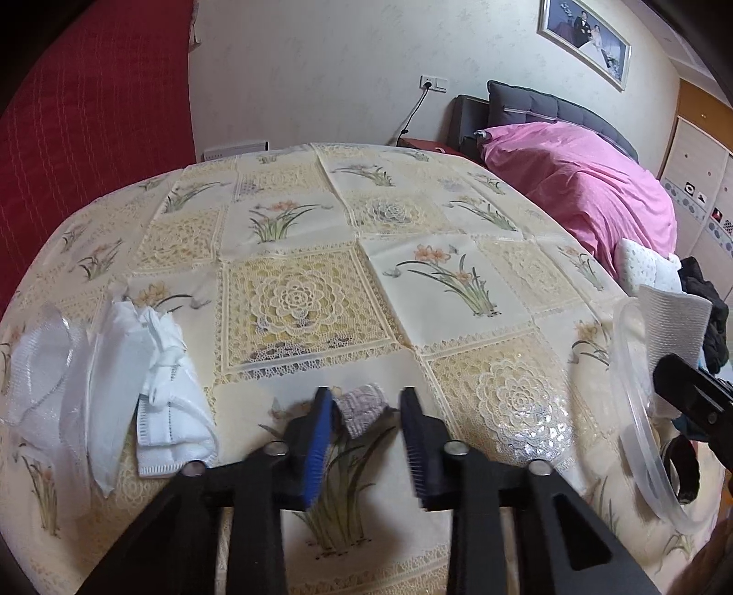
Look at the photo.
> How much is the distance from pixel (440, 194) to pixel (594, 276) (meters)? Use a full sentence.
The estimated distance from pixel (594, 276) to pixel (440, 194) is 0.207 meters.
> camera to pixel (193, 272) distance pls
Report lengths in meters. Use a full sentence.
From the lens, pixel (193, 272) is about 0.173 meters away.
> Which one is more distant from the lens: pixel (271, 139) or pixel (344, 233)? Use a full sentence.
Given pixel (271, 139) and pixel (344, 233), the farther one from the lens is pixel (271, 139).
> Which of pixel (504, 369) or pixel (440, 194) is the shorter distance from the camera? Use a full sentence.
Between pixel (504, 369) and pixel (440, 194), the one more in the foreground is pixel (504, 369).
